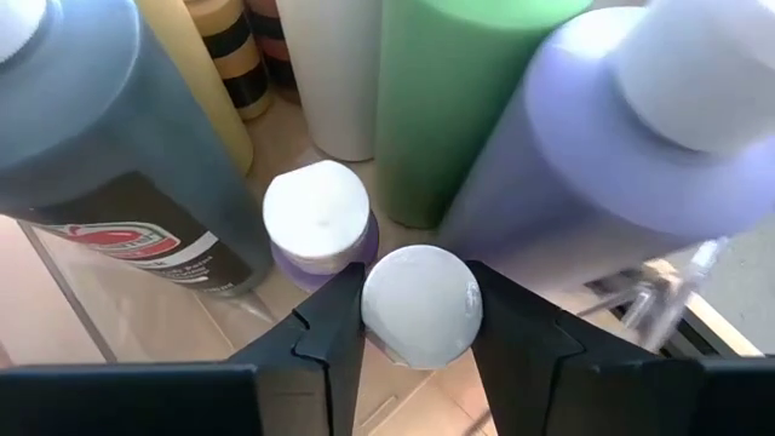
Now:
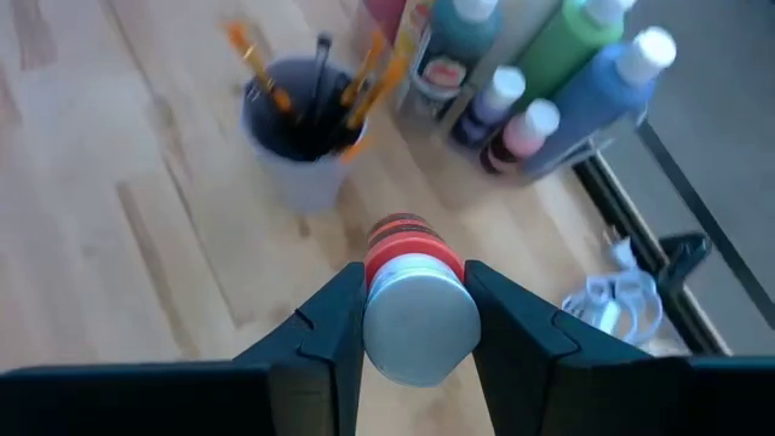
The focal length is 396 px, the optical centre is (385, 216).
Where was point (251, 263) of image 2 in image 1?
out of view
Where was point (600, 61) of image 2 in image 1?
[551, 81]
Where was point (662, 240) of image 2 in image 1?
out of view
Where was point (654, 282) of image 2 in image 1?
out of view
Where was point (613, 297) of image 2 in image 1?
out of view
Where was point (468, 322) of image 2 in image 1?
moved
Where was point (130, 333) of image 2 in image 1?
out of view
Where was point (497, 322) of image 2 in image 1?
on the gripper
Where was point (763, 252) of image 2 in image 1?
out of view
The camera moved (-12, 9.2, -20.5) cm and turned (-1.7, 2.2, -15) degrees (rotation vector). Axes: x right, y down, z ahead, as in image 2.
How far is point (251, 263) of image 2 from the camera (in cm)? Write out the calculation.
Match in image 1: out of view, so can't triangulate
Estimated depth: about 33.4 cm
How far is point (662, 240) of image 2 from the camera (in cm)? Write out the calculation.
Match in image 1: out of view, so can't triangulate
Estimated depth: about 40.6 cm
